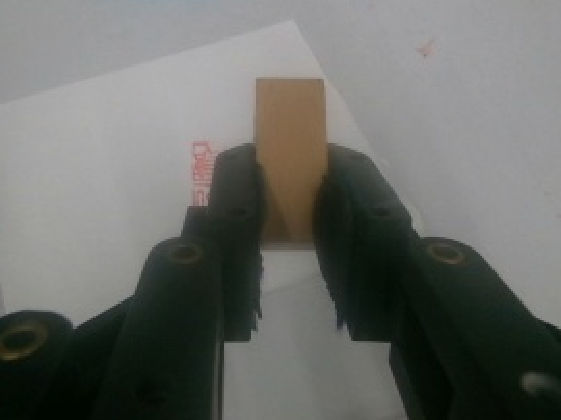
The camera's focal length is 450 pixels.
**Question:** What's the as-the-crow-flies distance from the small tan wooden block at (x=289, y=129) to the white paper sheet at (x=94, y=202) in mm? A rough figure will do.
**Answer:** 99

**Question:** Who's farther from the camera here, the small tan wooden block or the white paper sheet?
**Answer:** white paper sheet

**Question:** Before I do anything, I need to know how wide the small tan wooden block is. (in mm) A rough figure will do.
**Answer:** 15

